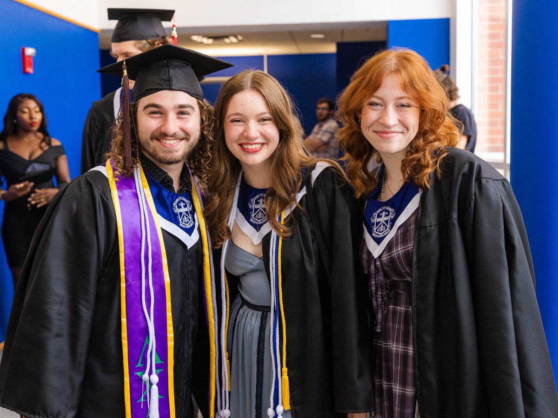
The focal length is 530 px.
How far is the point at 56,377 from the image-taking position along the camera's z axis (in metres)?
1.58

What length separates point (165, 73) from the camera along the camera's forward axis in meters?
1.94

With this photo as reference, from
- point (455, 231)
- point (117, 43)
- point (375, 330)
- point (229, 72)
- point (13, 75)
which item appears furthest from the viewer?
point (229, 72)

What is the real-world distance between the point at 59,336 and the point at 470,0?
5.71 metres

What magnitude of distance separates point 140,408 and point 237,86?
1145mm

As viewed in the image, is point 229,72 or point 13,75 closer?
point 13,75

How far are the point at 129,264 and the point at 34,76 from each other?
3918mm

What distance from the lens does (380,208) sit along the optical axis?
1806 millimetres

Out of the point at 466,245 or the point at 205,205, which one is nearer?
the point at 466,245

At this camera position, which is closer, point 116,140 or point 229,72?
point 116,140

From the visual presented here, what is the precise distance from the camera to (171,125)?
1872 millimetres

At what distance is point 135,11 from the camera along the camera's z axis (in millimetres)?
3029

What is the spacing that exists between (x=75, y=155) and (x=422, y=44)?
13.6ft

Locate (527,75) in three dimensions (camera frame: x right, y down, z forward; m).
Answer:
(0.90, -0.48, 1.92)

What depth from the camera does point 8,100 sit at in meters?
4.46

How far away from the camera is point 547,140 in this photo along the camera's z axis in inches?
73.7

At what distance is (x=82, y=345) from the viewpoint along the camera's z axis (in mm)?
1630

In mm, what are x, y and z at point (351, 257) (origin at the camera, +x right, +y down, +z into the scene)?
(239, 159, 1765)

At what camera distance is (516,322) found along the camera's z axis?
5.07 feet

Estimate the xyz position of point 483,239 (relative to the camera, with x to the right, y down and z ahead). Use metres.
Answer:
(0.58, 0.09, 1.51)

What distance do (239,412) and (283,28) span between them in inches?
218

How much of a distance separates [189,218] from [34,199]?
2.65 metres

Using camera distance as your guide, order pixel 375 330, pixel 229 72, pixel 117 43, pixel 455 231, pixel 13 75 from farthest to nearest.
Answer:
pixel 229 72
pixel 13 75
pixel 117 43
pixel 375 330
pixel 455 231
